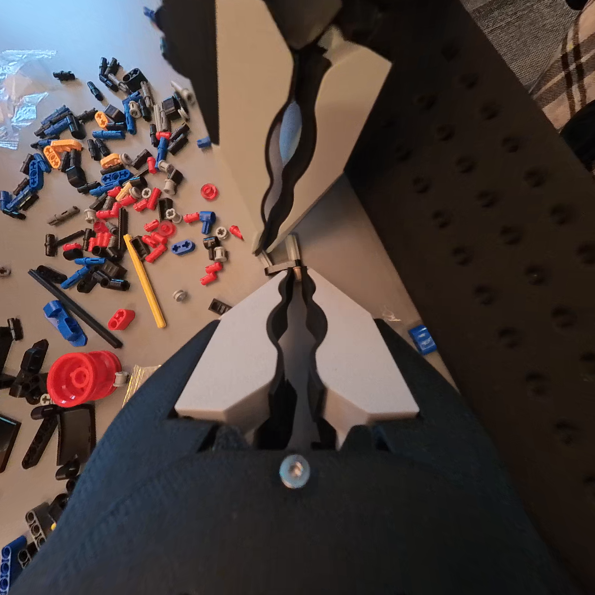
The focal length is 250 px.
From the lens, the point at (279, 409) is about 5.6 in away.
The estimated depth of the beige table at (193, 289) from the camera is 6.5 in.
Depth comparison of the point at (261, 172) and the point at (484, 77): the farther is the point at (484, 77).
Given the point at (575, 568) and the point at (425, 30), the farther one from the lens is the point at (425, 30).
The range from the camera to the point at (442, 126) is 5.3 in.
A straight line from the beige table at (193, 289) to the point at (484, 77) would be 8.1 in long.
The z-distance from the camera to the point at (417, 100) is 5.4 in.
